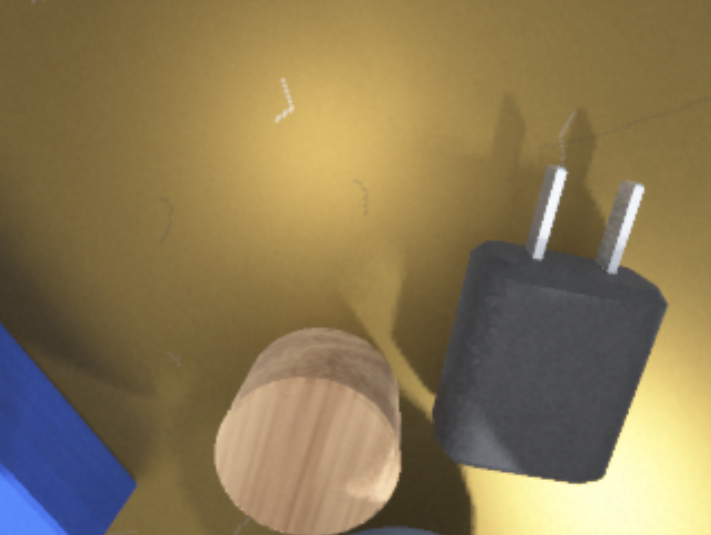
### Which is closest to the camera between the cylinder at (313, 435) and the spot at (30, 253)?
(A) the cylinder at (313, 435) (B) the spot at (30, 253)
A

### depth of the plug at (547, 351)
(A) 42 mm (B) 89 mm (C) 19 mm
B

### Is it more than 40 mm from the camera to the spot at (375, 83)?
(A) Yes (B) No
A

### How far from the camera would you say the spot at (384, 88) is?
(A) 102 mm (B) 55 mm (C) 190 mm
A

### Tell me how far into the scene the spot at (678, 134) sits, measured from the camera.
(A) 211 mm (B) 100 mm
B

